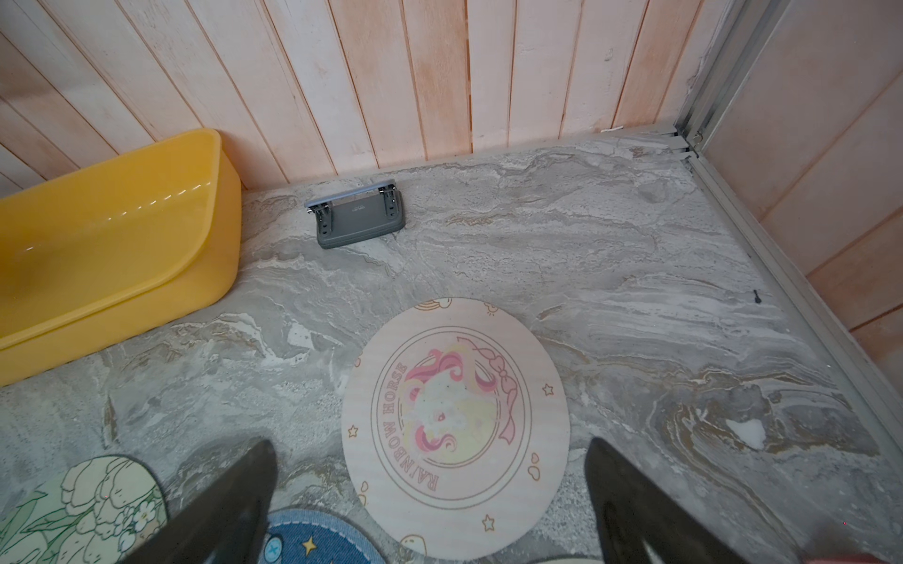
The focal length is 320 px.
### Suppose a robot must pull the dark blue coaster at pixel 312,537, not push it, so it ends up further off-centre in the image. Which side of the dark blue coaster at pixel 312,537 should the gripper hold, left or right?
Left.

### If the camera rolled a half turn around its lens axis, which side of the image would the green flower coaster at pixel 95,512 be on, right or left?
Right.

